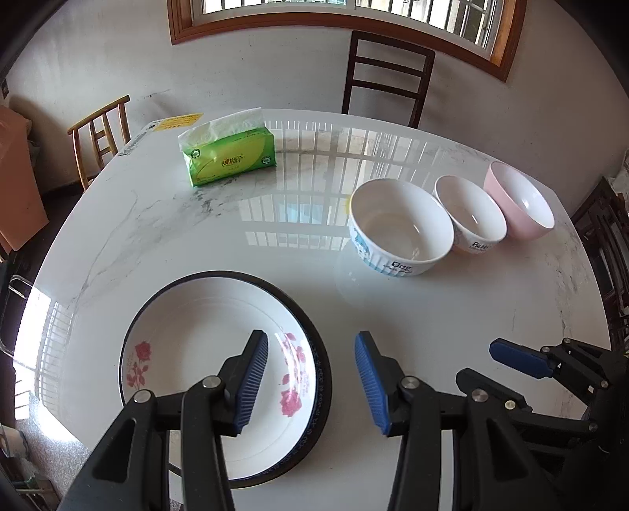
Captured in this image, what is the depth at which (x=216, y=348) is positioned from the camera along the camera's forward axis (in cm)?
19.7

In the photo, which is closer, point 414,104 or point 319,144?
point 319,144

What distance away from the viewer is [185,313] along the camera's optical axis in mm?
199

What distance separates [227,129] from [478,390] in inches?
15.22

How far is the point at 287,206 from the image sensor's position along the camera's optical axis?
30.9 cm

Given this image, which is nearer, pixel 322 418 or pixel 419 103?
pixel 322 418

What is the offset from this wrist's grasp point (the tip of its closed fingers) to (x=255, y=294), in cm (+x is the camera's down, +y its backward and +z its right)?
(-1.6, -7.1, -4.7)

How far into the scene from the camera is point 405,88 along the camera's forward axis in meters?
0.782

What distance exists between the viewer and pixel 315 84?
821mm

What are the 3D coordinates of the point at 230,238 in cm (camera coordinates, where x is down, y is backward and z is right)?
(-4.0, -27.9, -9.6)

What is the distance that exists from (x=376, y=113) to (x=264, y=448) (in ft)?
3.997

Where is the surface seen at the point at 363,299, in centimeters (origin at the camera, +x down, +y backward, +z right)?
(2.9, -24.7, 5.5)

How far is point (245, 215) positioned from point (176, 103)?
1128 mm

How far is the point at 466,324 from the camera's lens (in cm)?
23.5

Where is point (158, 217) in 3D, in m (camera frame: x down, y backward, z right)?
(-0.079, -0.295, -0.222)

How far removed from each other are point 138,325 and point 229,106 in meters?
1.138

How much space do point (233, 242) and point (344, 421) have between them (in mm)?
228

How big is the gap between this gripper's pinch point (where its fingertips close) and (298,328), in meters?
0.056

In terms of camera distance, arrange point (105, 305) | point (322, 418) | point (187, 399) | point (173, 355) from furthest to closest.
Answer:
point (105, 305), point (173, 355), point (322, 418), point (187, 399)

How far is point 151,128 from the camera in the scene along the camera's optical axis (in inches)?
18.13

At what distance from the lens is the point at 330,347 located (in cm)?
22.1

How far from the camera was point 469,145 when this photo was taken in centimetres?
96.3

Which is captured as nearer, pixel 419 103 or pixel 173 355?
pixel 173 355

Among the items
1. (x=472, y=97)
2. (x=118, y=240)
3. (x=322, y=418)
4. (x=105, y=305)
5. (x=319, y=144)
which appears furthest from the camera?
(x=472, y=97)

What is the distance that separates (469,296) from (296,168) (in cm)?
31.0

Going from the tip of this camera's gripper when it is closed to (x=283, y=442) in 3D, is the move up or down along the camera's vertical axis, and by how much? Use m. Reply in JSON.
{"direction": "down", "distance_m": 0.092}

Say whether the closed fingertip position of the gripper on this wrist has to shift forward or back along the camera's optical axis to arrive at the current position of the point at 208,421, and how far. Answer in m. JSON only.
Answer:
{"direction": "back", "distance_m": 0.073}
